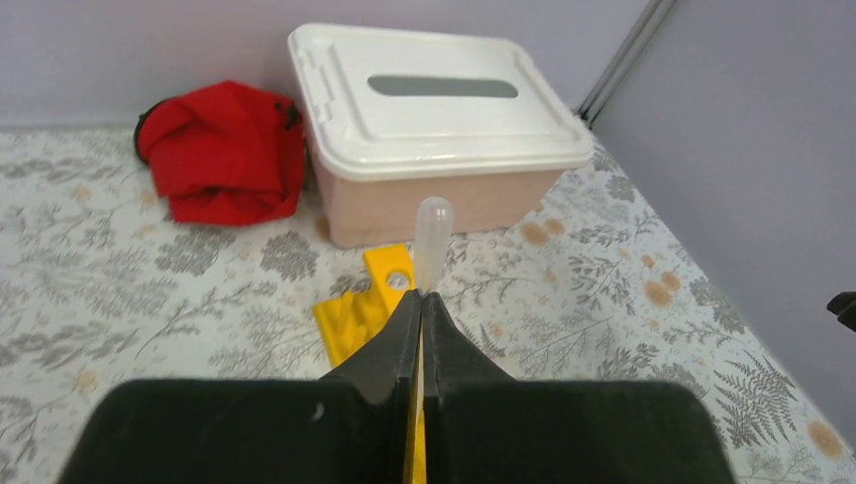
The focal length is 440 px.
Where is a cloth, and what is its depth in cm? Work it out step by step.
Position in the image: (218, 140)
Endpoints: (152, 170), (302, 140)
Size in the image = sqrt((302 - 152)^2 + (170 - 140)^2) = 153 px
True size: about 15.5 cm
Depth = focal length * true size / size in the image = 440 * 15.5 / 153 = 44.6 cm
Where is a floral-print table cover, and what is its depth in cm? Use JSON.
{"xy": [140, 296], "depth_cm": 39.0}
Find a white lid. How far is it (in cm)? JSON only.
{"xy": [470, 116], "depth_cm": 42.5}
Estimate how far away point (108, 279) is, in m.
0.391
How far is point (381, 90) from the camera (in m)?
0.413
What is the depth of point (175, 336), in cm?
37.8
